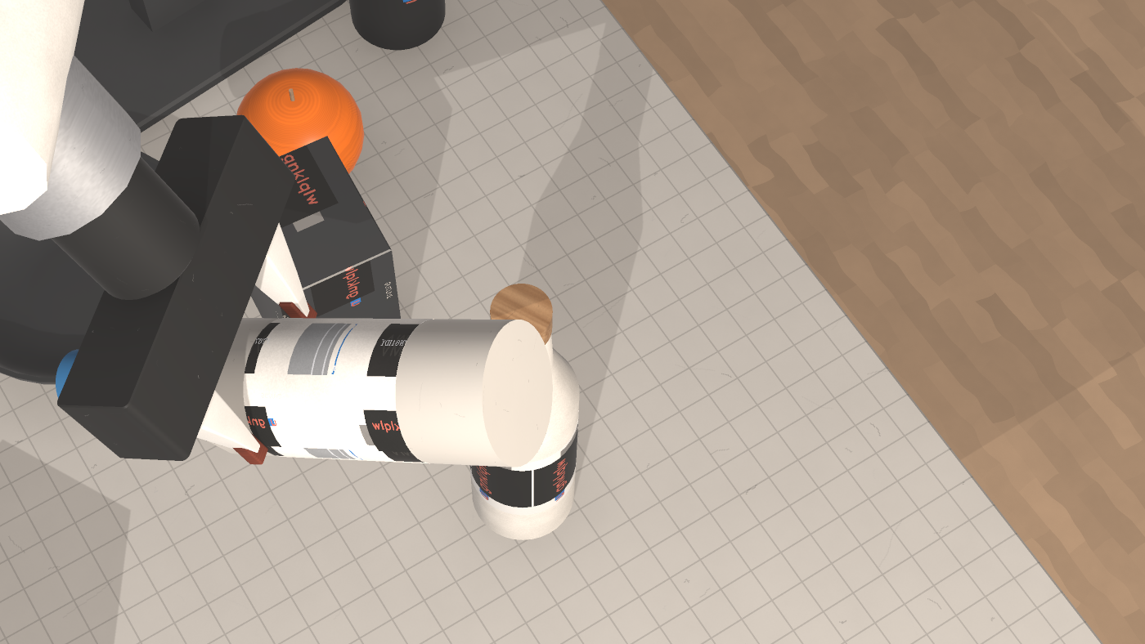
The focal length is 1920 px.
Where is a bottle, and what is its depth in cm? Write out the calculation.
Location: (388, 389)
Endpoints: (383, 461), (384, 319)
Size in the image = √((384 - 383)² + (461 - 319)²) = 142 px
True size ≈ 5.9 cm
Distance = focal length × true size / size in the image = 1920 × 5.9 / 142 = 79.8 cm
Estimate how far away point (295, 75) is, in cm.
116.9
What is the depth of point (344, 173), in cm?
107.3
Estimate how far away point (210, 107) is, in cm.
123.9
